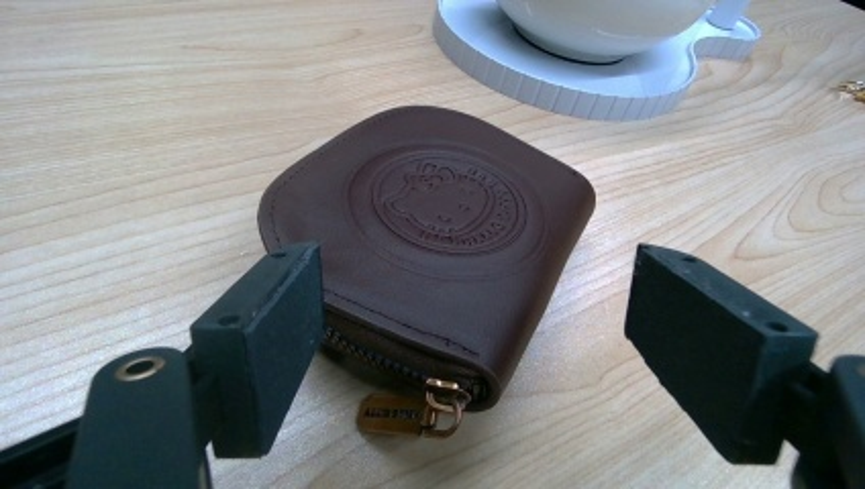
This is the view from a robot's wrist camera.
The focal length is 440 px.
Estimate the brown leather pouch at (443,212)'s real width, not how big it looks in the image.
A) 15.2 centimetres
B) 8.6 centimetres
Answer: B
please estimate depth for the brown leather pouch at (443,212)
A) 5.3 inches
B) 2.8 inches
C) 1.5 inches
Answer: A
